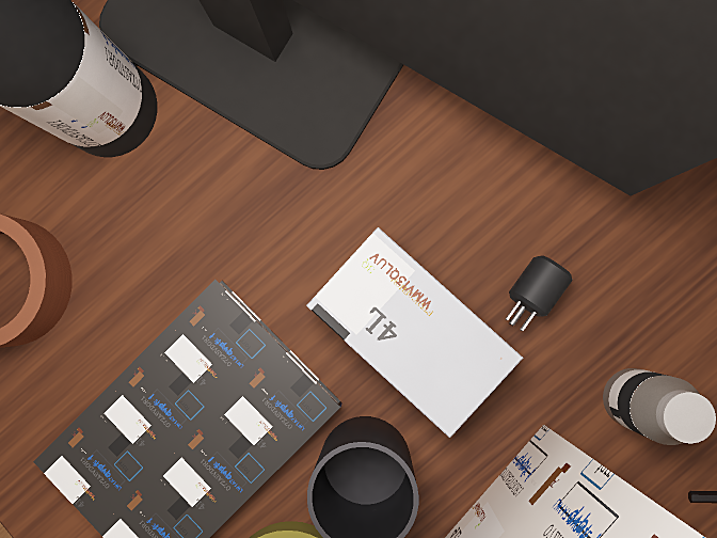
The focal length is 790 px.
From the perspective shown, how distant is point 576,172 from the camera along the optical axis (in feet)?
1.920

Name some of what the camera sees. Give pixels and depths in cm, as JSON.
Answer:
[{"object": "bottle", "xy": [658, 407], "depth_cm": 48.4}, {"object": "charger", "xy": [538, 289], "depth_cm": 54.4}]

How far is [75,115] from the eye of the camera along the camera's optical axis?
1.584 ft

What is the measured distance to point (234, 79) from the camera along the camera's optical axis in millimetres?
585

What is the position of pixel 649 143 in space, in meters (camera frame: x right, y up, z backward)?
(0.147, 0.064, -0.406)

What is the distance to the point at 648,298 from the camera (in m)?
0.580

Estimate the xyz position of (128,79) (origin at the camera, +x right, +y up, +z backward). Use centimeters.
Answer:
(-15.6, 12.8, -52.5)

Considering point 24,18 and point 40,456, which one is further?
point 40,456

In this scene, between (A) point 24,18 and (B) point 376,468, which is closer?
(A) point 24,18

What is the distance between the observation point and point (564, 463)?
1.567ft

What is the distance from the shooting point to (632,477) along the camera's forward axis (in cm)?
57.3

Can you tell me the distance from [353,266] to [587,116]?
177 millimetres

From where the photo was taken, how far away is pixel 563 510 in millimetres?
425

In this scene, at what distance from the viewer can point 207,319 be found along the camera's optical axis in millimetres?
561

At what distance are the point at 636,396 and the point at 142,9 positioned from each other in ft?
1.468

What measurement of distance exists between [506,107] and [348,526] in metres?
0.282

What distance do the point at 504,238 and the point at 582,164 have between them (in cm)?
10.1
